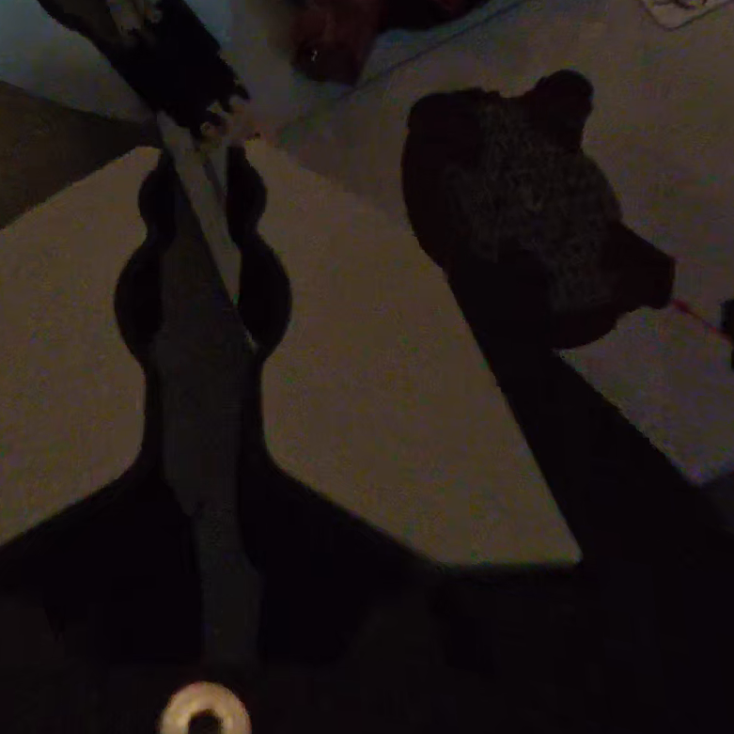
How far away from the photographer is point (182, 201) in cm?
16.5

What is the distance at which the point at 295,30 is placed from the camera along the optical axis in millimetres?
154

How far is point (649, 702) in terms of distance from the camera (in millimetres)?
66

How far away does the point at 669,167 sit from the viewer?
15.5 cm

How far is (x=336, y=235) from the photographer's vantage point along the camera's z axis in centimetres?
10.1

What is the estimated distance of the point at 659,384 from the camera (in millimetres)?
153
